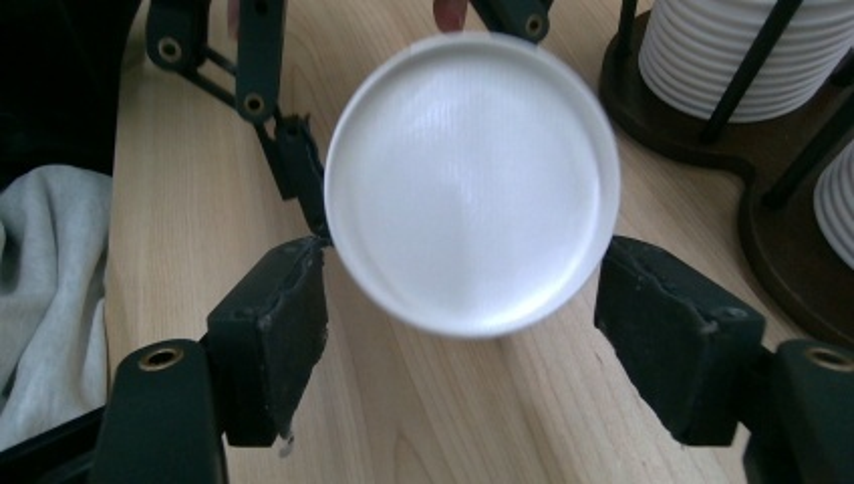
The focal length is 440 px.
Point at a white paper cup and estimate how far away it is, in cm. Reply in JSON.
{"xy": [472, 186], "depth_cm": 7.9}
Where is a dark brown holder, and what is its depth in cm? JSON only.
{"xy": [778, 152], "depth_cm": 18.0}
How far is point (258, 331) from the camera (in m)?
0.064
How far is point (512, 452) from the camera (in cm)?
15.5
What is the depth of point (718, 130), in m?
0.181
